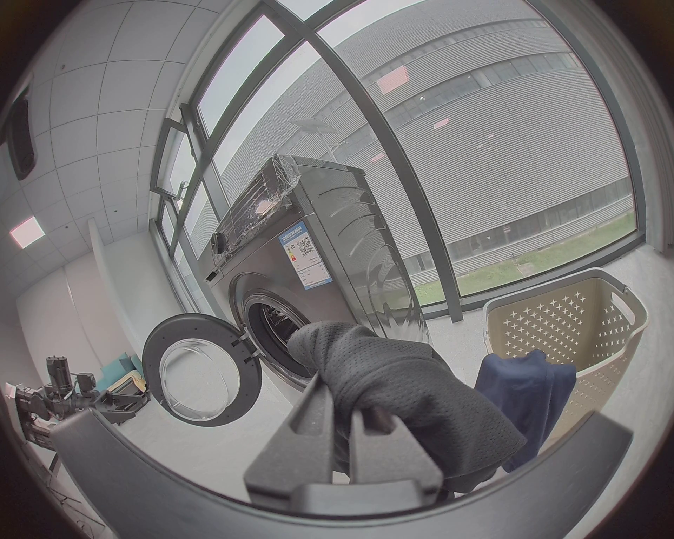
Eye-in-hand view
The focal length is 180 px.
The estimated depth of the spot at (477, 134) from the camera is 23 inches.
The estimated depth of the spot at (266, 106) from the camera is 39 inches.
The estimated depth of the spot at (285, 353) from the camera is 24 inches.
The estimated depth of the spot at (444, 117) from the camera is 24 inches.
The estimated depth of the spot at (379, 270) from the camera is 17 inches.
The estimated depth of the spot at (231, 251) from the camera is 16 inches.
